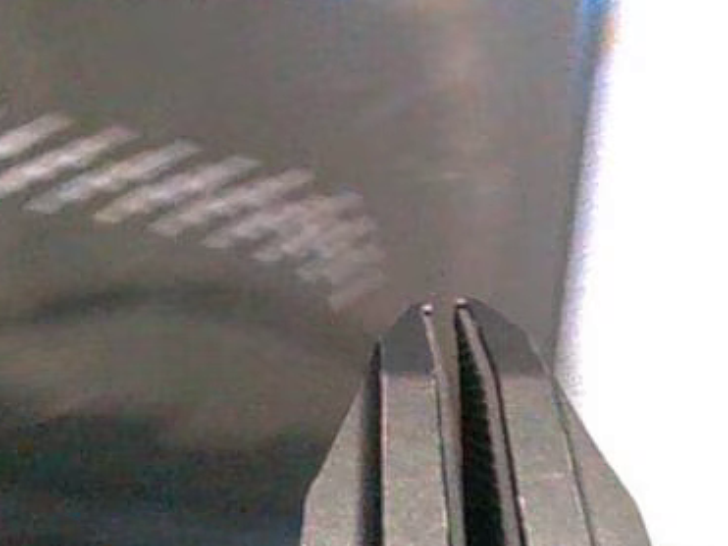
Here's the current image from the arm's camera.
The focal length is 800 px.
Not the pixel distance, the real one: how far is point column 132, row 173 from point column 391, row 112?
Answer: 9.0 cm
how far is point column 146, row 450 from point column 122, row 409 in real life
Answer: 1.7 cm
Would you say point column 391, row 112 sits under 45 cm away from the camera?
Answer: yes
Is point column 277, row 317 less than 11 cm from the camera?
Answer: no
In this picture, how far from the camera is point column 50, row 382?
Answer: 28.6 cm
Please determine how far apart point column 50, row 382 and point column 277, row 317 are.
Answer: 8.6 cm
